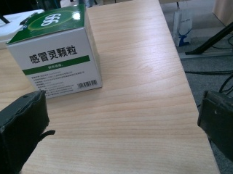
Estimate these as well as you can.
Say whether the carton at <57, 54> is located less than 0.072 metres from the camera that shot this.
no

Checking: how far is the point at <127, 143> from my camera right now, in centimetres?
13.1 centimetres

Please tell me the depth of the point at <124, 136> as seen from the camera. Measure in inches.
5.4 inches

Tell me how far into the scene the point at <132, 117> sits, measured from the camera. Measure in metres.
0.150 metres

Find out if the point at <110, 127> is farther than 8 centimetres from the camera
yes

